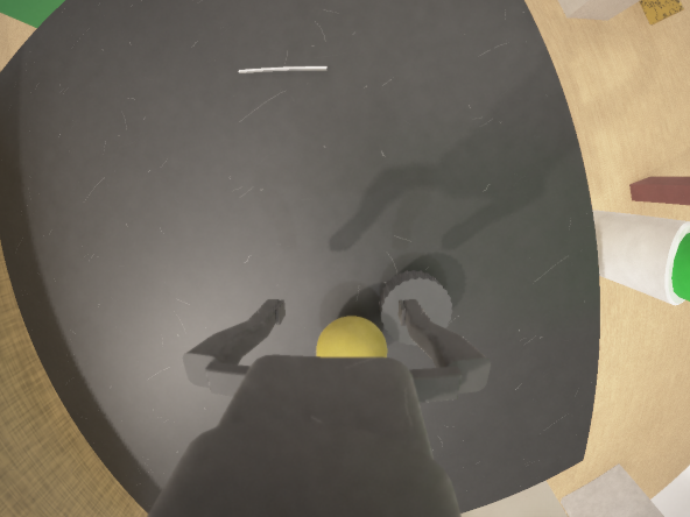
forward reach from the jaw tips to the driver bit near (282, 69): 5 centimeters
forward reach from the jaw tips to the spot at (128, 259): 5 centimeters
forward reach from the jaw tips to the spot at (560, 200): 5 centimeters
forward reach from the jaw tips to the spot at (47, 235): 5 centimeters
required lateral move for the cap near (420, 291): right
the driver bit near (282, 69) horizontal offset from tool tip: left 4 centimeters
